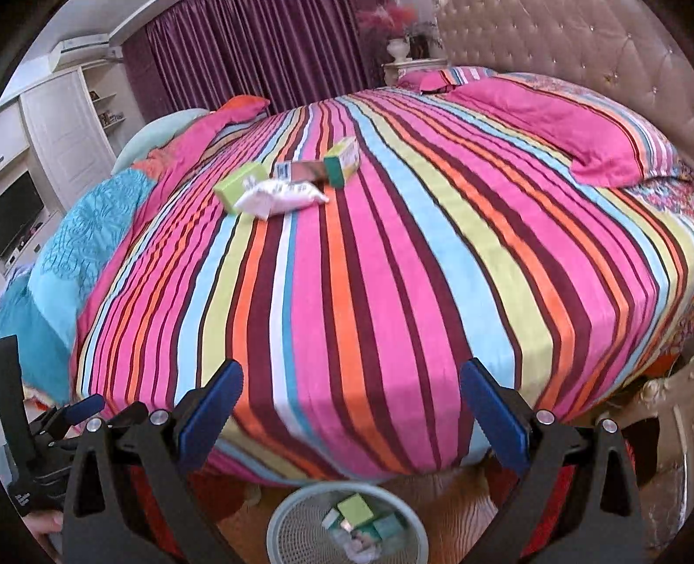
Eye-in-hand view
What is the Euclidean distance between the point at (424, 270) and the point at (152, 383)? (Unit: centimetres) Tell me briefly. Straight line: 30.4 cm.
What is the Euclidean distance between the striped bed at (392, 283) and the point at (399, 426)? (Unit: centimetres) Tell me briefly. Straight line: 11.8 cm.
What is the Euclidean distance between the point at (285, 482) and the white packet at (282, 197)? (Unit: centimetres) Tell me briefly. Straight line: 40.8 cm.
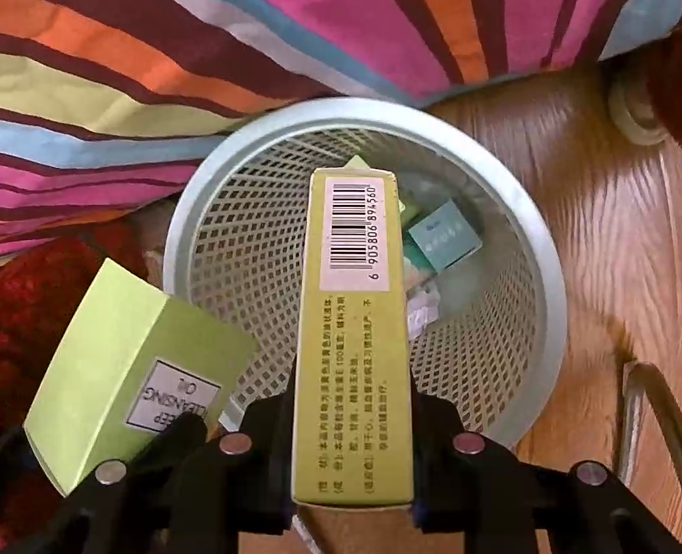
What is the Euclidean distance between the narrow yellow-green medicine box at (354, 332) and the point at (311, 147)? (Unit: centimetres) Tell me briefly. Straight line: 19.0 cm.
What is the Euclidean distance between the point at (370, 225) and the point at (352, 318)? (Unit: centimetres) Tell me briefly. Straight line: 2.6 cm.
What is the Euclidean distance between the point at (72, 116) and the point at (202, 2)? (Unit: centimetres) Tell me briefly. Straight line: 7.8 cm.
